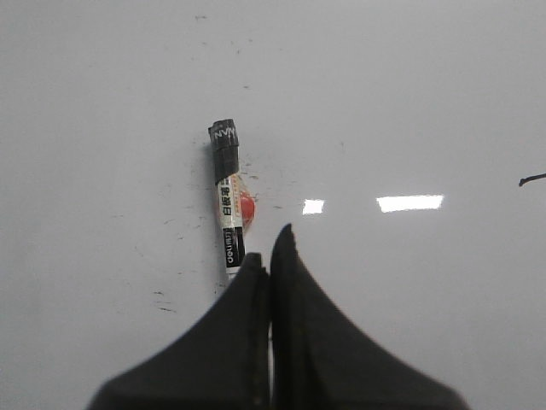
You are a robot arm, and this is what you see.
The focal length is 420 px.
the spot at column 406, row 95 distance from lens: 13.4 inches
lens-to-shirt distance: not in this picture
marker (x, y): column 229, row 201
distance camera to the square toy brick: can't see any square toy brick
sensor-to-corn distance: corn not found
